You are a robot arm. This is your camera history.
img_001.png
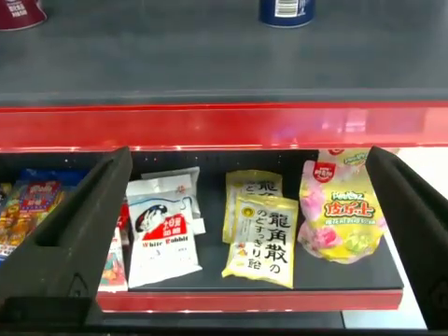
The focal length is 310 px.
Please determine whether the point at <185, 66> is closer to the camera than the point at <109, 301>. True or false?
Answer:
true
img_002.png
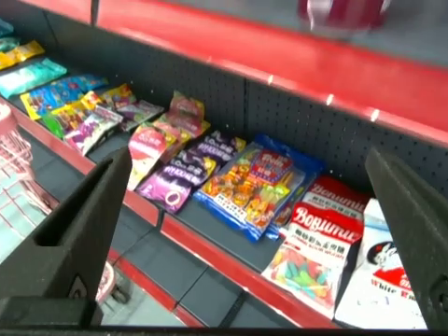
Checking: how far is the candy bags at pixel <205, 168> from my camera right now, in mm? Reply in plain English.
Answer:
The distance from the camera to the candy bags at pixel <205, 168> comes out to 683 millimeters.
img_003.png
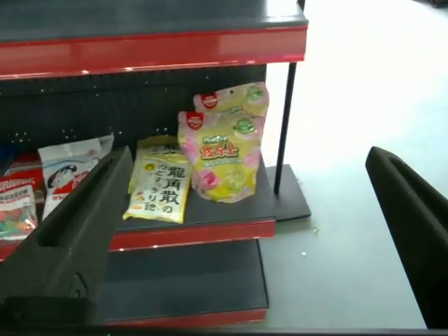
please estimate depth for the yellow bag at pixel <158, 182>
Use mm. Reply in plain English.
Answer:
The yellow bag at pixel <158, 182> has a depth from the camera of 710 millimeters.
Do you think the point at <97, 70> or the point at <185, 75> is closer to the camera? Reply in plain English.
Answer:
Out of the point at <97, 70> and the point at <185, 75>, closest to the camera is the point at <97, 70>.
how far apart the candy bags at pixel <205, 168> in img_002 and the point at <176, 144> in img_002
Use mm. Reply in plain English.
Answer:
The actual distance between the candy bags at pixel <205, 168> in img_002 and the point at <176, 144> in img_002 is close to 104 millimeters.
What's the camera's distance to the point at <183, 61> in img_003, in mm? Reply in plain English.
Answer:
The estimated depth of the point at <183, 61> in img_003 from the camera is 361 millimeters.
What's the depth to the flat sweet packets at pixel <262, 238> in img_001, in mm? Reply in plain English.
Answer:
The flat sweet packets at pixel <262, 238> in img_001 sits 603 millimeters from the camera.
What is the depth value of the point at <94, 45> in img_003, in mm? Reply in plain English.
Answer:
The camera is separated from the point at <94, 45> in img_003 by 351 millimeters.
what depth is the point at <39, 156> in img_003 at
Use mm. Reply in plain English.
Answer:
The distance from the camera to the point at <39, 156> in img_003 comes out to 810 millimeters.
